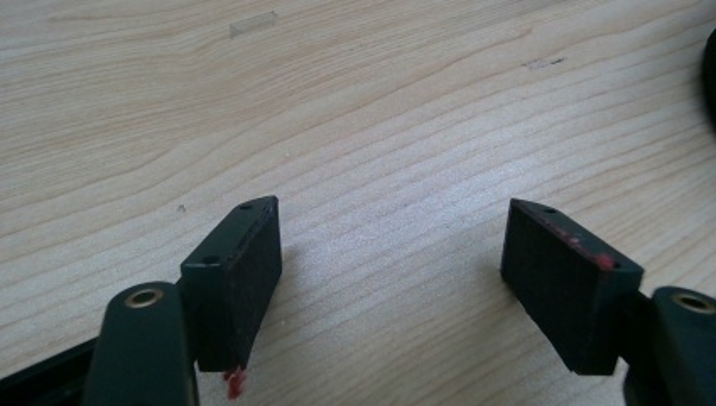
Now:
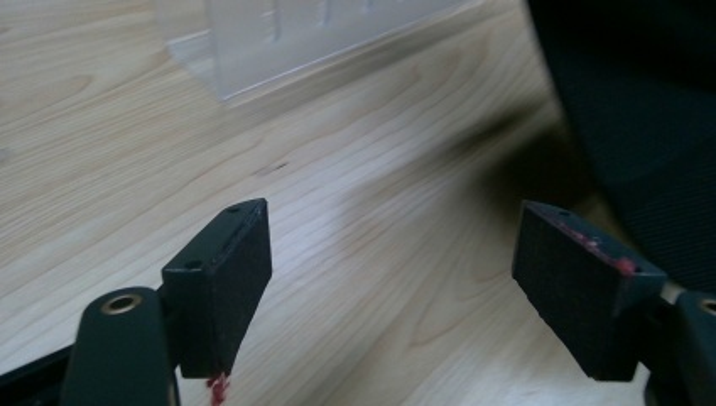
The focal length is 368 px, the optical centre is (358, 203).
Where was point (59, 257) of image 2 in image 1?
[321, 118]
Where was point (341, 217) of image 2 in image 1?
[643, 131]
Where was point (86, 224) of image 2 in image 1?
[345, 90]
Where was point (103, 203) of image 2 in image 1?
[361, 73]
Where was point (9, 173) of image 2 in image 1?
[275, 33]
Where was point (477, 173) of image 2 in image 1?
out of view
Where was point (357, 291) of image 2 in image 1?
[675, 226]
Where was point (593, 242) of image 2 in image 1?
on the gripper
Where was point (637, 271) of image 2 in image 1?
on the gripper
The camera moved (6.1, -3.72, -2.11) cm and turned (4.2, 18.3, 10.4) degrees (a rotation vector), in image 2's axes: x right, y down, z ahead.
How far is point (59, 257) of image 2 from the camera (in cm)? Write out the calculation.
In image 1: (321, 118)
Lens distortion: small
Without the rotation = (321, 118) rotated by (-4.2, -18.3, -10.4) degrees = (182, 159)
Disparity in x = 182 - 59 = 123 px
Pixels from centre = 182 - 358 = -176 px
Depth = (focal length × move right - pixels from centre × move ahead) / disparity = (368 × 6.1 - (-176) × (-2.11)) / 123 = (2244.8 - 371.36) / 123 = 1873.44 / 123 = 15.2 cm
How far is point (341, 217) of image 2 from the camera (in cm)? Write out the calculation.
In image 1: (643, 131)
Lens distortion: small
Without the rotation = (643, 131) rotated by (-4.2, -18.3, -10.4) degrees = (474, 136)
Disparity in x = 474 - 341 = 133 px
Pixels from centre = 474 - 358 = 116 px
Depth = (focal length × move right - pixels from centre × move ahead) / disparity = (368 × 6.1 - 116 × (-2.11)) / 133 = (2244.8 - (-244.76)) / 133 = 2489.56 / 133 = 18.7 cm
